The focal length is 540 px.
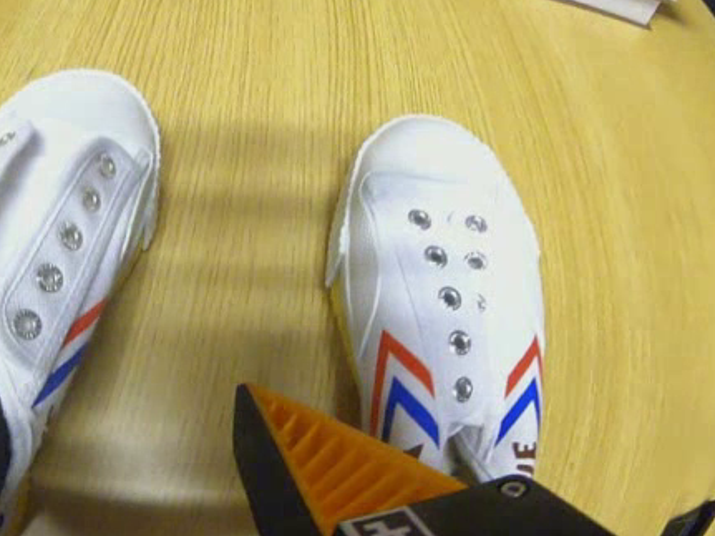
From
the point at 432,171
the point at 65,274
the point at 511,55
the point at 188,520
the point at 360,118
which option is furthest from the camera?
the point at 511,55

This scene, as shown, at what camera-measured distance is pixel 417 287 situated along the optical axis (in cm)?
19.4

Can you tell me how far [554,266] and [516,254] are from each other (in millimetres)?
77

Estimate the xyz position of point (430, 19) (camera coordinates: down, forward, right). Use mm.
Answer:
(-181, 333, 63)

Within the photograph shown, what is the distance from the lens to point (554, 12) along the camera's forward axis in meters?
0.38

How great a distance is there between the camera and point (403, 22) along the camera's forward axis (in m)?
0.33

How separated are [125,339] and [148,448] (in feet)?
0.18

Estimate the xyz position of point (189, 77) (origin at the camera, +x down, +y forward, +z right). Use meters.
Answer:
(-0.118, 0.266, -0.086)

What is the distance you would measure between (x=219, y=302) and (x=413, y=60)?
0.669 ft

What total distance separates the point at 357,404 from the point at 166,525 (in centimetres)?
9.4

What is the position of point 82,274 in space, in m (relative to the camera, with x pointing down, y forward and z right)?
(0.004, 0.151, -0.083)

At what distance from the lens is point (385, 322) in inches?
7.40

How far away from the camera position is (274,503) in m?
0.11

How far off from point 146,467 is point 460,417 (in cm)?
11.9

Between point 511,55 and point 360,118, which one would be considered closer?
point 360,118

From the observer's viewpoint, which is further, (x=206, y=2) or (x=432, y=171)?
(x=206, y=2)

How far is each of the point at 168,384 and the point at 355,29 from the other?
257 mm

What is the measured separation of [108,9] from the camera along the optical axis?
27.3 cm

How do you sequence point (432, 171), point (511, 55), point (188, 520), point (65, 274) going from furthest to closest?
1. point (511, 55)
2. point (432, 171)
3. point (188, 520)
4. point (65, 274)

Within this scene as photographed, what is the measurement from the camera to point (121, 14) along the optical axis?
0.897ft

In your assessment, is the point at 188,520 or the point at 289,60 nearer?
the point at 188,520

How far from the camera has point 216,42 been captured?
0.28 metres

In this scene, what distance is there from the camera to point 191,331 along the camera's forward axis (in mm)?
217
